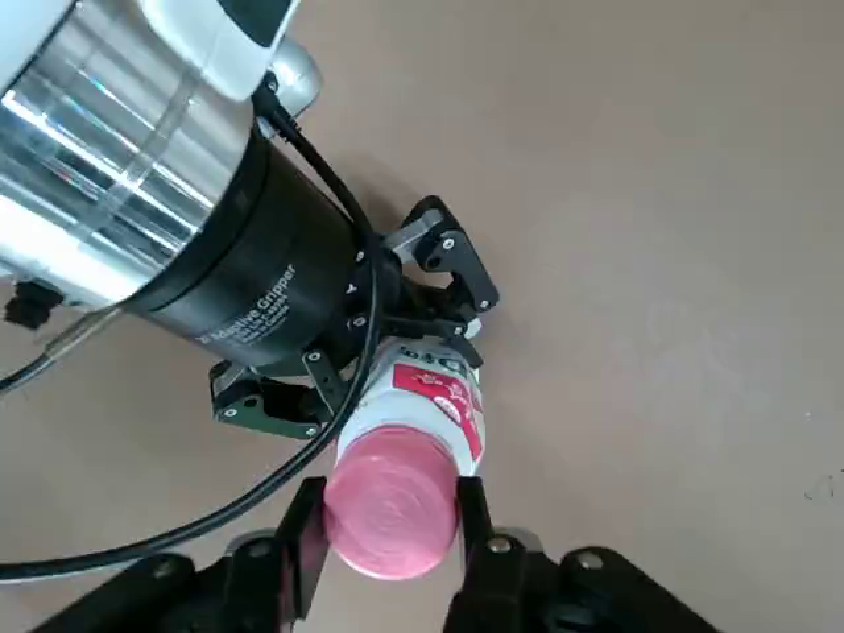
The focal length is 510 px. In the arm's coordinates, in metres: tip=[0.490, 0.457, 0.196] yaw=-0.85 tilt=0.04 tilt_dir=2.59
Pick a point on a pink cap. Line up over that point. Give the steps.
Pink cap: pixel (389, 500)
Going straight down, the gripper lands at: (395, 497)
Error right in the picture ≈ 0.000 m
Error up in the picture ≈ 0.007 m
Picture right, in the arm's axes = (cos(yaw), sin(yaw)) = (cos(-0.85), sin(-0.85)) = (0.660, -0.751)
Picture up, in the arm's axes = (-sin(yaw), cos(yaw)) = (0.751, 0.660)
Move = error right × picture right + error up × picture up = 0.000 × (0.660, -0.751) + 0.007 × (0.751, 0.660) = (0.005, 0.005) m
Goal = tip + move = (0.490, 0.457) + (0.005, 0.005) = (0.495, 0.462) m
Distance to move = √(0.005² + 0.005²) = 0.007 m
Lined up already (within 0.02 m)? 0.007 < 0.02, so yes
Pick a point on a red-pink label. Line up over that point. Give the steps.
Red-pink label: pixel (437, 391)
Going straight down, the gripper lands at: (395, 497)
Error right in the picture ≈ 0.012 m
Error up in the picture ≈ 0.023 m
Picture right, in the arm's axes = (cos(yaw), sin(yaw)) = (cos(-0.85), sin(-0.85)) = (0.660, -0.751)
Picture up, in the arm's axes = (-sin(yaw), cos(yaw)) = (0.751, 0.660)
Move = error right × picture right + error up × picture up = 0.012 × (0.660, -0.751) + 0.023 × (0.751, 0.660) = (0.025, 0.006) m
Goal = tip + move = (0.490, 0.457) + (0.025, 0.006) = (0.515, 0.463) m
Distance to move = √(0.025² + 0.006²) = 0.026 m
Lined up already (within 0.02 m)? 0.026 ≥ 0.02, so no
